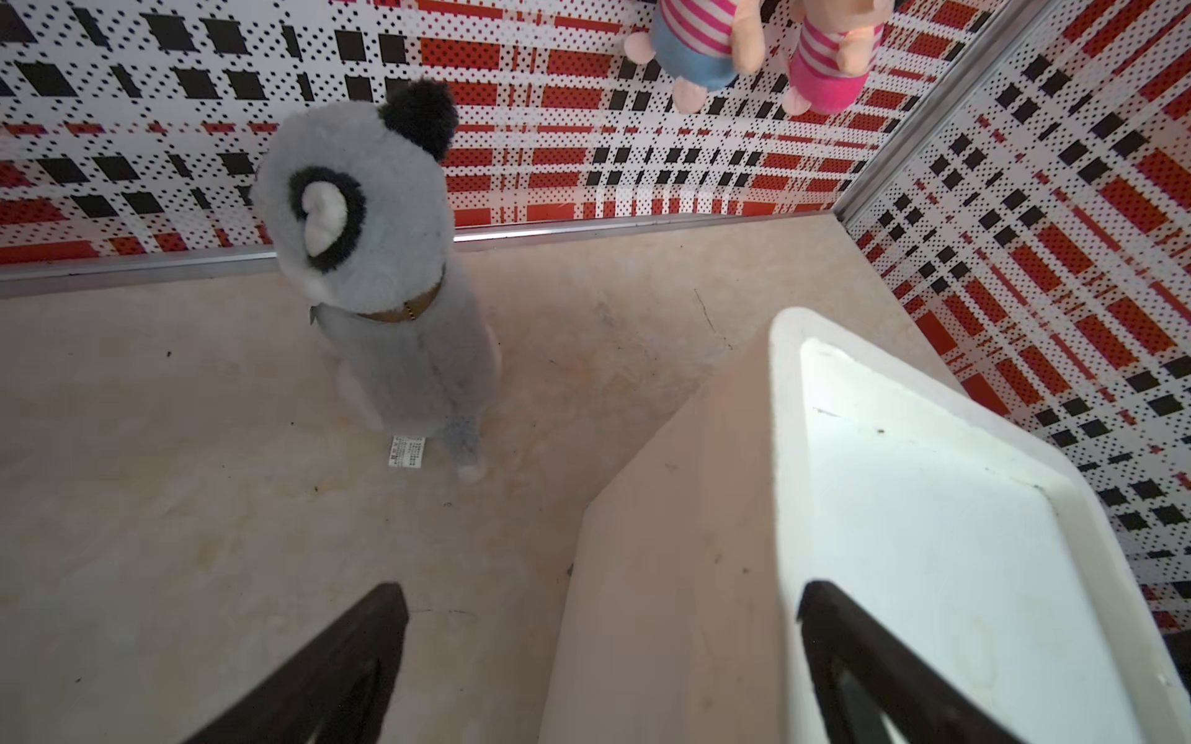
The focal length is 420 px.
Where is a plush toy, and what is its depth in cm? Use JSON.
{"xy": [349, 192], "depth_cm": 20.3}
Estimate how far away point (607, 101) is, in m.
0.470
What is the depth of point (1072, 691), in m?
0.159
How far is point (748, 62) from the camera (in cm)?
31.9
